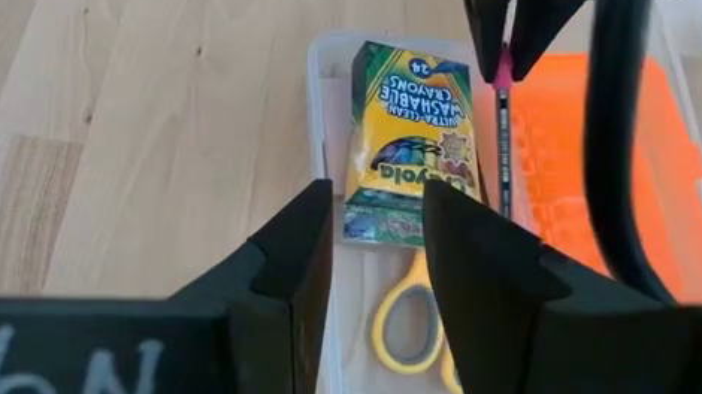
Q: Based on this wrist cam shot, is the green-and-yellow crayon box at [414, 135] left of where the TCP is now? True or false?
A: False.
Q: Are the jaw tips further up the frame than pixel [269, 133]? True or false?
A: False.
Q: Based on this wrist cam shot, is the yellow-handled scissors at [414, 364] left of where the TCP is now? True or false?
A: False.
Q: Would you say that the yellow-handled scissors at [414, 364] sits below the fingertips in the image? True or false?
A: True.
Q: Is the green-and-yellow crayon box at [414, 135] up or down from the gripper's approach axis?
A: You'd move down.
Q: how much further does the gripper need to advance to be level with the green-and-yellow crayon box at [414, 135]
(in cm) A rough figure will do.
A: I'd say 16 cm.
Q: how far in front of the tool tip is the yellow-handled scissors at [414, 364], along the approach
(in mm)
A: About 106 mm.
